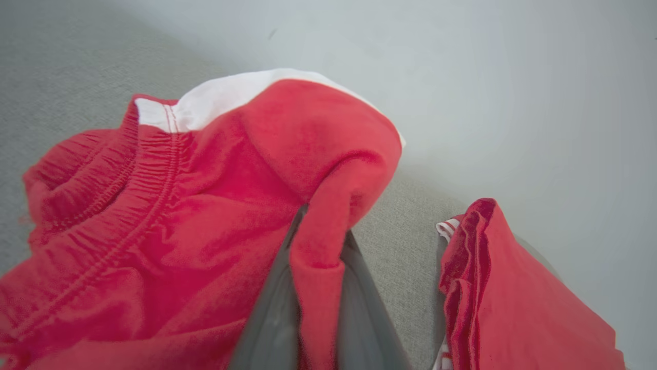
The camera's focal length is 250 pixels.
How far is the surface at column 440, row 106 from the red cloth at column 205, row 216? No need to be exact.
36 cm
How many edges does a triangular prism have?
A triangular prism has nine edges.
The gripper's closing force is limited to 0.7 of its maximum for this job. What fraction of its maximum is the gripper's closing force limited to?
The closing force is limited to 0.7 of its maximum.
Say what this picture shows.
A gripper's two dark jaws are holding a fold of a red and white garment, with another red cloth item lying nearby on a grey surface.
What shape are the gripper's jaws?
Long and tapered, narrowing toward the tips.
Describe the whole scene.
A red garment with a white panel and a gathered waistband lies crumpled on the left, and part of it is pinched between two dark gripper jaws at the bottom centre. A separate red piece of fabric with some striped material at its edge is on the right. The background is a plain pale grey.
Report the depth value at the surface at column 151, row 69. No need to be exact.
23 cm
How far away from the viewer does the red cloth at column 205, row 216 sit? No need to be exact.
16 cm
